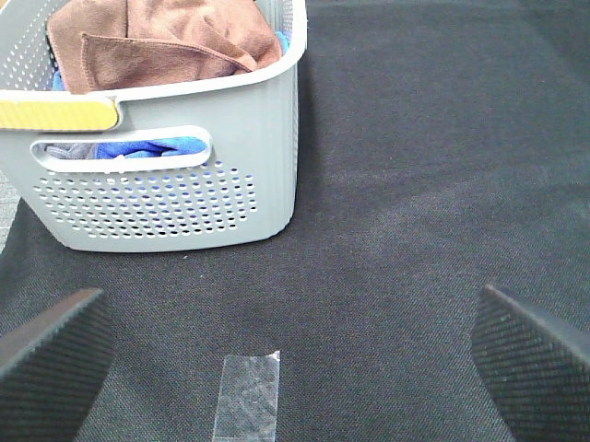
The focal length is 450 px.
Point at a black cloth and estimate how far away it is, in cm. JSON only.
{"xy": [415, 184], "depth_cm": 47.4}
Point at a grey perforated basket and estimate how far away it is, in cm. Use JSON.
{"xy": [184, 193], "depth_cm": 36.2}
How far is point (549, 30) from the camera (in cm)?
65.0
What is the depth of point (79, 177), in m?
0.338
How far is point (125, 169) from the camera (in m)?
0.328
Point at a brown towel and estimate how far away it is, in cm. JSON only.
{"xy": [166, 37], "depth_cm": 47.7}
